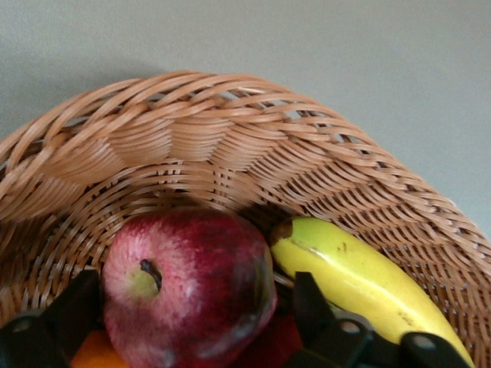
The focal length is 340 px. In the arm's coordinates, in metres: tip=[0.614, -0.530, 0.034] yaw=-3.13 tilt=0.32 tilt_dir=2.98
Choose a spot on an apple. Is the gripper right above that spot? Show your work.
Apple: at (189, 285)
Spot straight below the gripper: (196, 291)
Gap right in the picture ~ -0.013 m
Gap up in the picture ~ 0.025 m
Picture right, in the arm's axes = (cos(yaw), sin(yaw)) = (cos(-3.13), sin(-3.13)) = (-1.000, -0.012)
Picture up, in the arm's axes = (-sin(yaw), cos(yaw)) = (0.012, -1.000)
Move = gap right * picture right + gap up * picture up = -0.013 * (-1.000, -0.012) + 0.025 * (0.012, -1.000) = (0.013, -0.025) m
Target = tip + move = (0.614, -0.530) + (0.013, -0.025) = (0.627, -0.555) m
Distance to move = sqrt(0.013**2 + (-0.025)**2) = 0.028 m
Lined up (within 0.02 m)? 0.028 >= 0.02, so no
